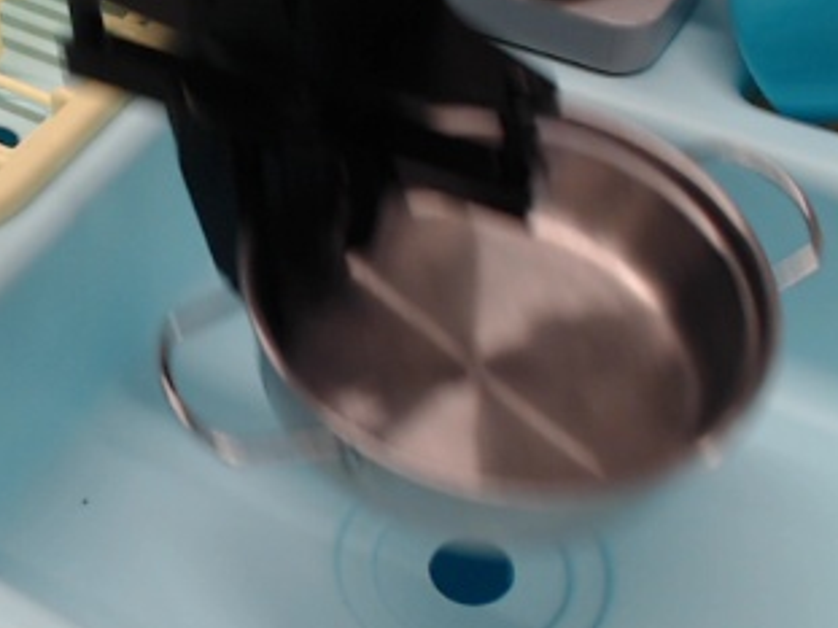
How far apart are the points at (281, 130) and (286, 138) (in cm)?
0.2
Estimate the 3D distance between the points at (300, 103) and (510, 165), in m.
0.043
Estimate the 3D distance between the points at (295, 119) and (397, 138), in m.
0.020
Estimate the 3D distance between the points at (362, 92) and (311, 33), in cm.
1.4
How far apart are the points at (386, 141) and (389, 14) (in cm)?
2.3
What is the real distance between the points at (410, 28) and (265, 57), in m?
0.027
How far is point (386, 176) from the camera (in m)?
0.302
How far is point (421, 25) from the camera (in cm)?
29.2
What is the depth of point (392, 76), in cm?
28.2
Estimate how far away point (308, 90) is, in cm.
31.0
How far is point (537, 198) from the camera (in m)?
0.290
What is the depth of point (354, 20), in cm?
28.5
